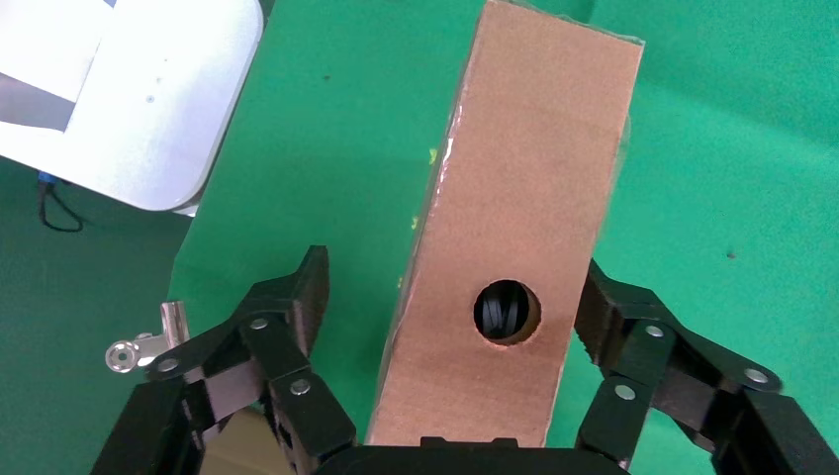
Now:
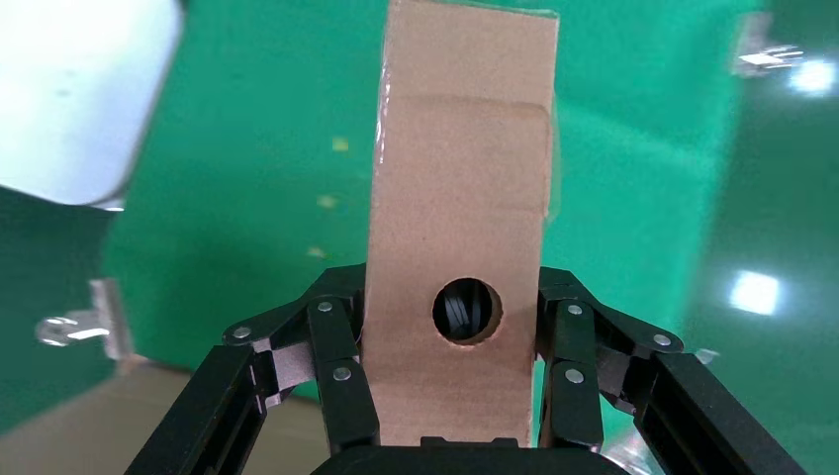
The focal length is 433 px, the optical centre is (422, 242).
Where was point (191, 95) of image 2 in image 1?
[274, 100]
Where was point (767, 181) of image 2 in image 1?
out of view
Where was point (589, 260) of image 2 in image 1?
[735, 310]
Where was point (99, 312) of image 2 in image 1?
[166, 334]
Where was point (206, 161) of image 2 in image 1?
[285, 173]
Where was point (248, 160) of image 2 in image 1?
[331, 173]
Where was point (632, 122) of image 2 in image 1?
[803, 137]
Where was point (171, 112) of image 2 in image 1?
[252, 118]
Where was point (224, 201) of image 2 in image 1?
[301, 218]
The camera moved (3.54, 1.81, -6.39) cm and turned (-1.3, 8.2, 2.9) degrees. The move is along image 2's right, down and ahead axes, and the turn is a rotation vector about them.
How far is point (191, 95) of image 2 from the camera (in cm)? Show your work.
Match in image 1: (274, 100)
Lens distortion: small
With the camera's turn undone = (274, 100) rotated by (1.3, -8.2, -2.9) degrees = (191, 89)
Shift in y = 89 - 95 = -6 px, too small to triangulate
Depth ~ 42.7 cm
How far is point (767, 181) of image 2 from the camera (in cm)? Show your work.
Match in image 1: out of view, so can't triangulate
Depth ~ 48.2 cm
